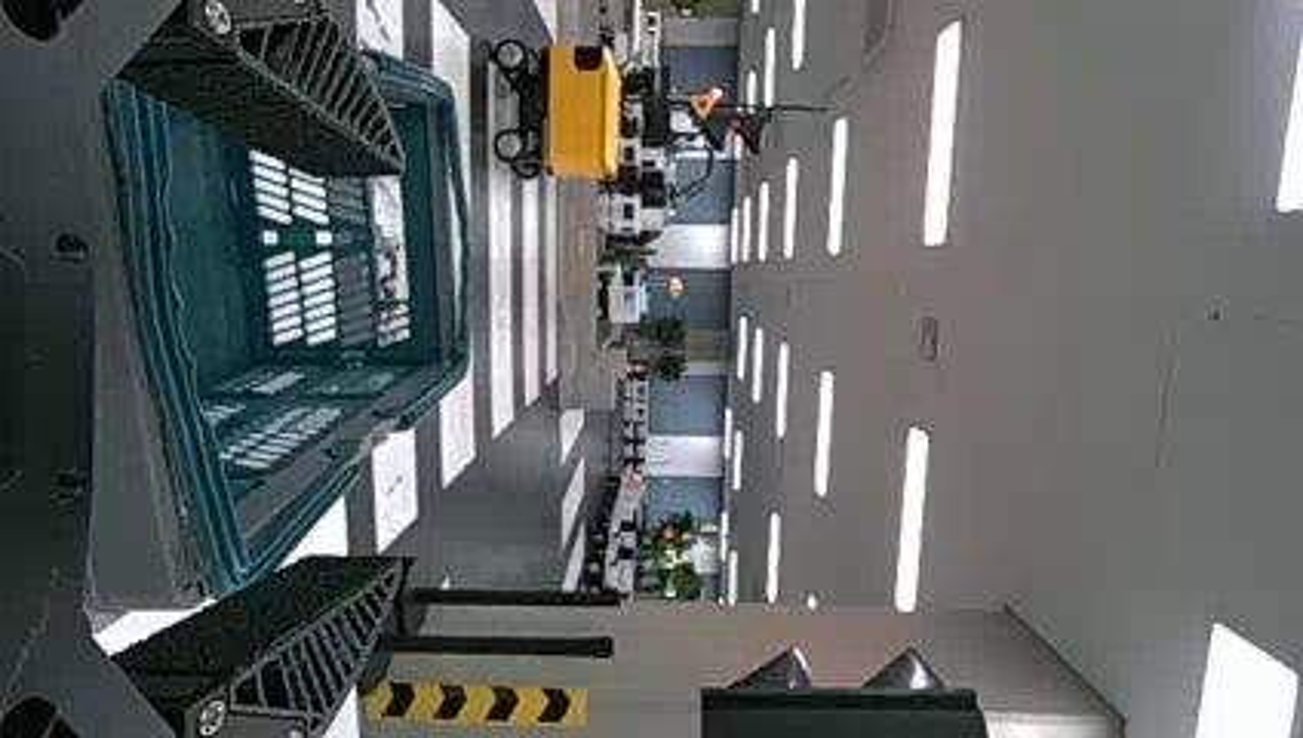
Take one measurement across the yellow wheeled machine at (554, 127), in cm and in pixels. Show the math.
True span ≈ 72.0 cm
Endpoints: (553, 175), (558, 49)
Apparent span = √((558 - 553)² + (175 - 49)²) = 126 px
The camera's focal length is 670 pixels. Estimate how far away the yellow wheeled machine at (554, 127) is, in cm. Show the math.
Distance = focal length × true span / apparent span = 670 × 72.0 / 126 = 382.9 cm
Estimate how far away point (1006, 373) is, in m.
3.178
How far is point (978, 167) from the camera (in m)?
3.514
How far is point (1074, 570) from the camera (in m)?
2.633
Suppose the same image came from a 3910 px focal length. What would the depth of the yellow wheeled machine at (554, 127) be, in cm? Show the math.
Distance = focal length × true span / apparent span = 3910 × 72.0 / 126 = 2234.3 cm
